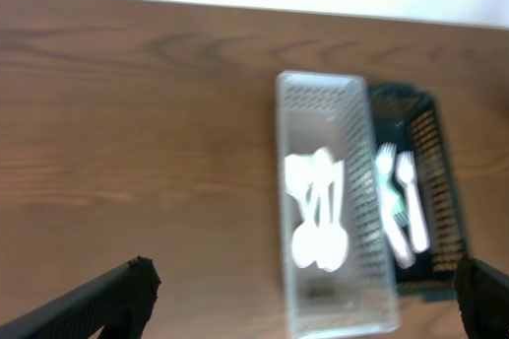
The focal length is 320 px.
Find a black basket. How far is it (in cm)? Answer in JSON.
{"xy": [406, 116], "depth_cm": 54.9}
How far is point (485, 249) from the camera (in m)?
0.531
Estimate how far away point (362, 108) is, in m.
0.460
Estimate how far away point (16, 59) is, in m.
0.460
